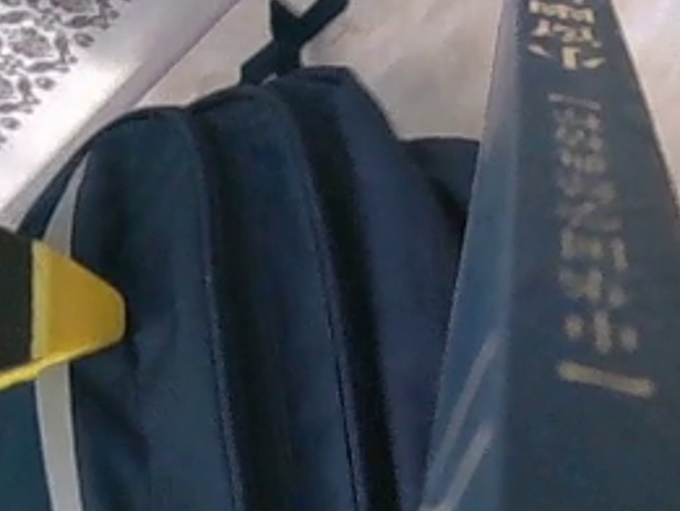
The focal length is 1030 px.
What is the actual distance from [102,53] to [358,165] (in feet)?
1.71

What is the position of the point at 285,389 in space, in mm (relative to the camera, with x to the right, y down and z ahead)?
(-16, 41, 311)

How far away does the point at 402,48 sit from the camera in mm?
527

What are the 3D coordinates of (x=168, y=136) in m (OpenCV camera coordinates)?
(-0.056, -0.039, 0.360)

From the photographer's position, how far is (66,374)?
0.34 meters

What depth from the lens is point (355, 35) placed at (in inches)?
22.50

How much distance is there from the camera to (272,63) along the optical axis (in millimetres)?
618

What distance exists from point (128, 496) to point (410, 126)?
0.24 meters

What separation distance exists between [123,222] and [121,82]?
0.50m

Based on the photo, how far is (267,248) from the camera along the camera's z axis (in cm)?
33.3

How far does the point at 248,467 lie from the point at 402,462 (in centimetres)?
4.4

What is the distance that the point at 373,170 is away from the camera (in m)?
0.34

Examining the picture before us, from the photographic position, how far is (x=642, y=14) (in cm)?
39.4

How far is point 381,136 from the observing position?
0.34 m

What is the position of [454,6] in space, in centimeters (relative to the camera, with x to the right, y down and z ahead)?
(5.6, -11.8, 50.4)

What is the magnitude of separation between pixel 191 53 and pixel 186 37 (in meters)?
0.03

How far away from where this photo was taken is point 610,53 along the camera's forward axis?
10.2 centimetres
